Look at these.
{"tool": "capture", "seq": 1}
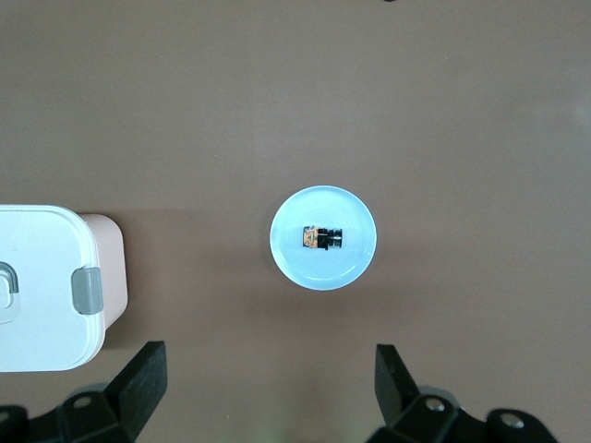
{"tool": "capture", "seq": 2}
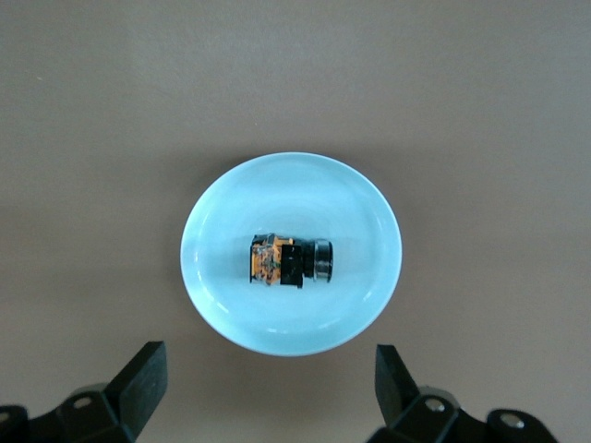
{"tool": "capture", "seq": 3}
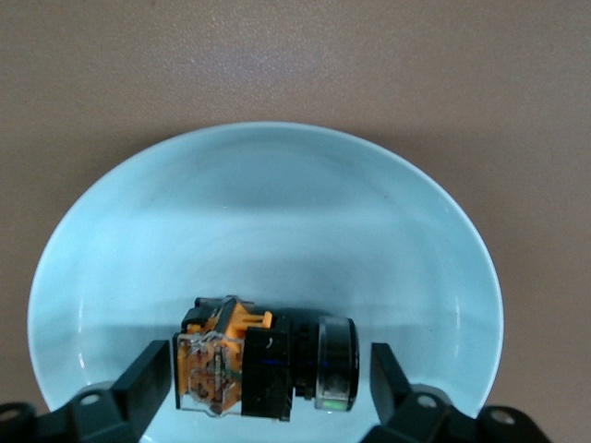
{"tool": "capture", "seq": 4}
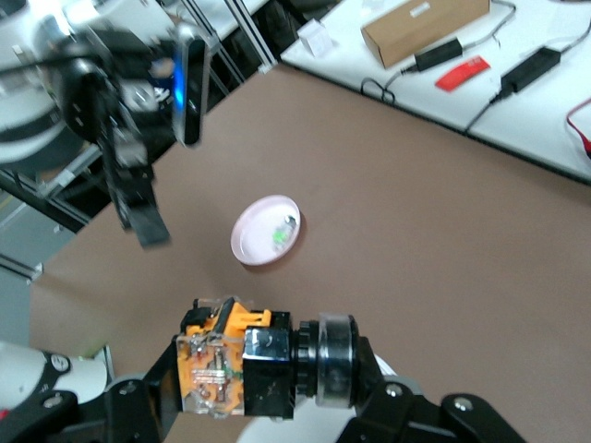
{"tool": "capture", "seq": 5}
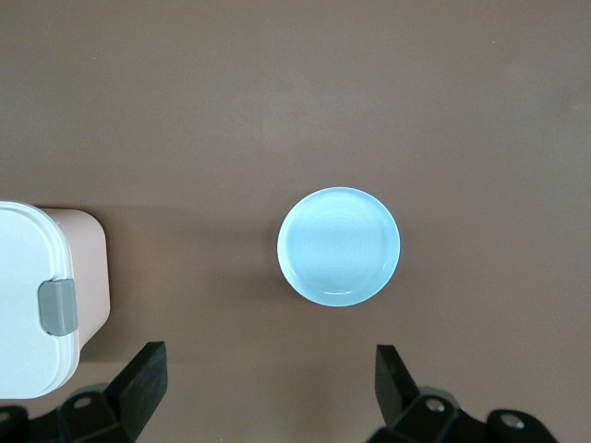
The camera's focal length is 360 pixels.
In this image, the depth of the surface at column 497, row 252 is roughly 55.4 centimetres.
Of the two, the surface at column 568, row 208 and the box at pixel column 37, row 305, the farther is the surface at column 568, row 208.
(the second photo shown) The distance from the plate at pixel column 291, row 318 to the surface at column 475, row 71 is 25.8 centimetres.
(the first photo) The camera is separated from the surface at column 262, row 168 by 62.2 centimetres.
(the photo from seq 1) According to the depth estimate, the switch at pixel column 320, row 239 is 63.1 centimetres from the camera.
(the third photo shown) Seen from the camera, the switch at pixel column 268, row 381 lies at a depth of 13.0 centimetres.
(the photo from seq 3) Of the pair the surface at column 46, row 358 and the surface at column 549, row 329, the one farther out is the surface at column 549, row 329.
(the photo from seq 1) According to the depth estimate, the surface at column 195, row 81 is 60.4 centimetres from the camera.
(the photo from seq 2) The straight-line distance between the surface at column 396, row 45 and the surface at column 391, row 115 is 5.1 centimetres.
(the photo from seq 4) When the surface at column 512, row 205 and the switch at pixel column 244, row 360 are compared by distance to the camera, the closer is the switch at pixel column 244, row 360.
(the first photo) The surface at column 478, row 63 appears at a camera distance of 59.8 centimetres.
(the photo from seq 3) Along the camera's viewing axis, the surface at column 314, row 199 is 13.7 centimetres out.
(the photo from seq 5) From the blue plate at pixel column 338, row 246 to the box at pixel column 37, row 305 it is 39.0 centimetres.
